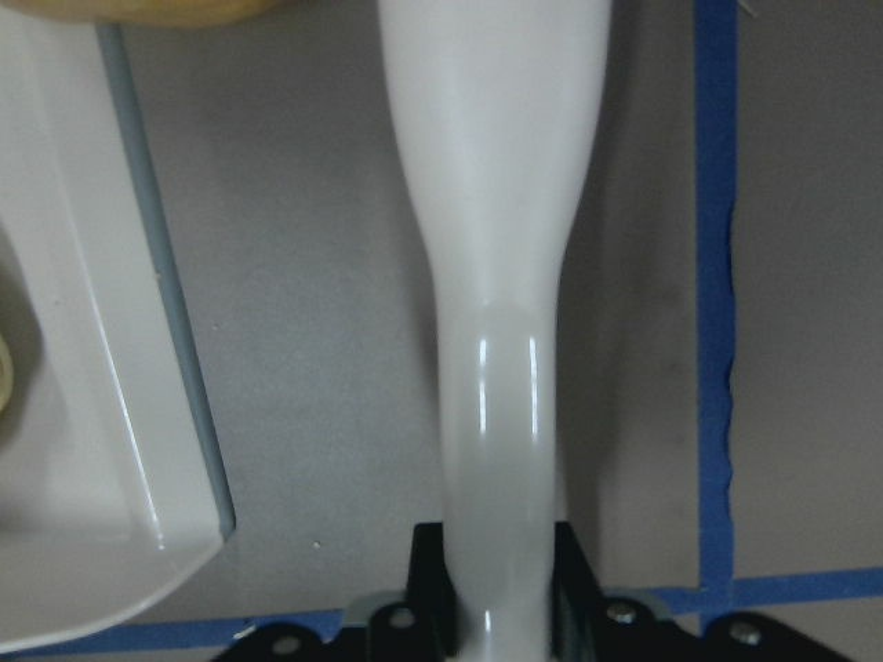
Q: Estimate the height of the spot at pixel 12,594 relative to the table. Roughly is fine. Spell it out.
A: two centimetres
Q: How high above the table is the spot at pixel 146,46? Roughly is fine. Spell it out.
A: zero centimetres
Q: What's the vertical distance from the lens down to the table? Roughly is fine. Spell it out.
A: sixteen centimetres
